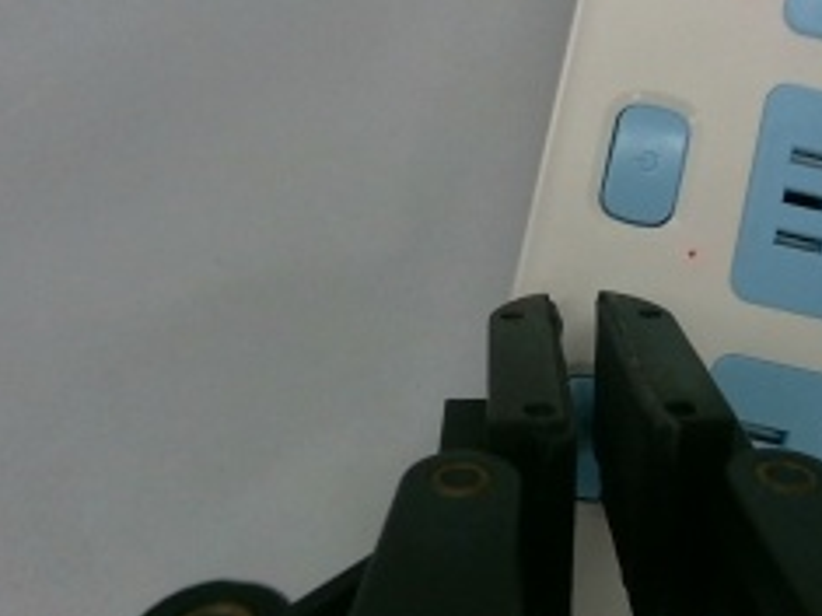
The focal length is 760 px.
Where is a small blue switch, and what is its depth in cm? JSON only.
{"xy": [645, 162], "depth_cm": 11.5}
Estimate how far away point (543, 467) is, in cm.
7.3
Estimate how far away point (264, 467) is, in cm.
14.3
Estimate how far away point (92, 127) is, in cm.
14.7
